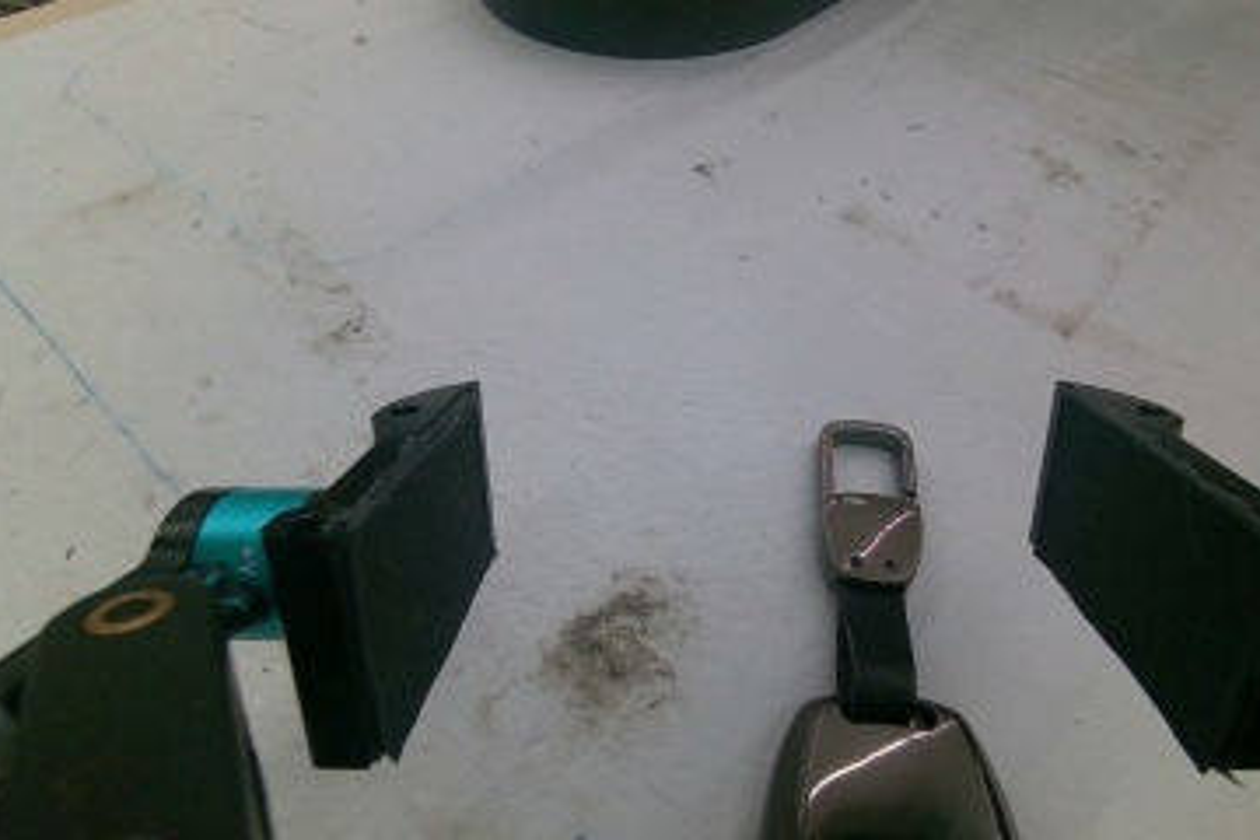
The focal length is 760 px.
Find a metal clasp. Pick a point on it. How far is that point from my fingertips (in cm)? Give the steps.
Where the fingertips would meet: pixel (761, 470), depth ~ 11.4 cm
Metal clasp: pixel (869, 519), depth ~ 15.9 cm
Forward = object depth - fingertip depth = 15.9 - 11.4 = 4.5 cm
Right of the fingertips ~ 2.6 cm
Down from the fingertips ~ 1.3 cm
Distance = sqrt(forward**2 + right**2 + down**2) = sqrt(4.5**2 + 2.6**2 + 1.3**2) = 5.4 cm
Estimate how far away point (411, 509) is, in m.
0.081
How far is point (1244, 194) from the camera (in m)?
0.246
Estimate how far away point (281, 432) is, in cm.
17.7
